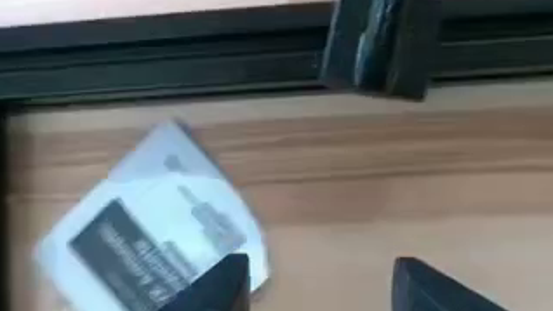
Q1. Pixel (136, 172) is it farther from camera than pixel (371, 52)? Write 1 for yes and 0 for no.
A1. 1

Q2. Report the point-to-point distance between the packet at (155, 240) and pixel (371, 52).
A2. 2.9 inches.

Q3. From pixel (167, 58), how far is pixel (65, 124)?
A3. 1.5 inches.

